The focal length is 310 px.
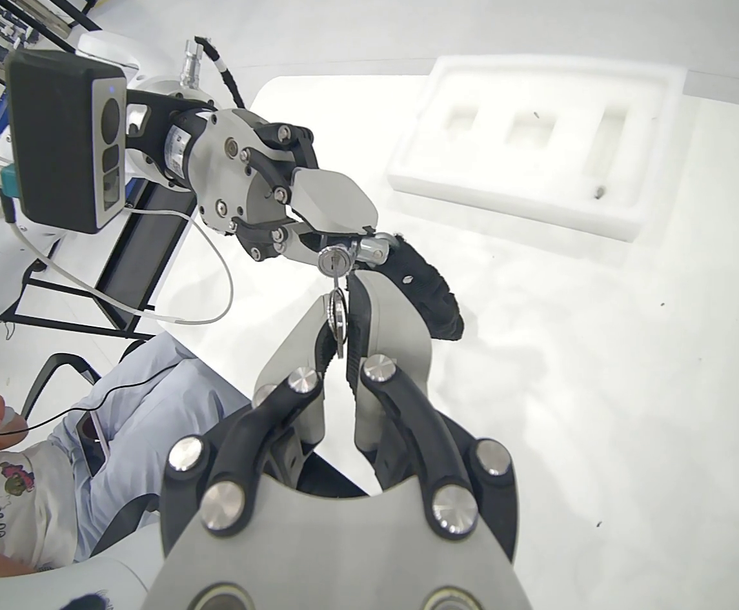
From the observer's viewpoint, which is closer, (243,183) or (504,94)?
(243,183)

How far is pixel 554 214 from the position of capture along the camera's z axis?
0.35 m

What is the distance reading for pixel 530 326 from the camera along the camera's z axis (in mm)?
366

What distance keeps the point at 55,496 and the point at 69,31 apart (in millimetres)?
5749

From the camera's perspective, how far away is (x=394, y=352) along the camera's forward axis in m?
0.10

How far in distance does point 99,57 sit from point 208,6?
2.90m

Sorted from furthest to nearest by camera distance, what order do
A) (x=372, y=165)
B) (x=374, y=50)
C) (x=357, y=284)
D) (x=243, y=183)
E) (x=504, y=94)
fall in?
(x=374, y=50), (x=372, y=165), (x=504, y=94), (x=243, y=183), (x=357, y=284)

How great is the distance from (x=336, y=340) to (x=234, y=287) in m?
0.50

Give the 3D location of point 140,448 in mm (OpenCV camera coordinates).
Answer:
(-490, 308, 622)

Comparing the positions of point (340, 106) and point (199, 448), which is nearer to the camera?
point (199, 448)

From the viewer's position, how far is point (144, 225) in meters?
1.07

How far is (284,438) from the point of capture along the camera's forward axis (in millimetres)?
78

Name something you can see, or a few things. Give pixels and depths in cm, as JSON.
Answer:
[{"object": "keyhole", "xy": [333, 262], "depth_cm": 16.2}]

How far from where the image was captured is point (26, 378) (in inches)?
75.91

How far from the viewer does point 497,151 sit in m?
0.39

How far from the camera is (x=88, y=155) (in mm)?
112

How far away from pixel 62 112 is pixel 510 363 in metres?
0.41

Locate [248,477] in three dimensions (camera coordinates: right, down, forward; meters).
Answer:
(-0.025, 0.036, 0.062)
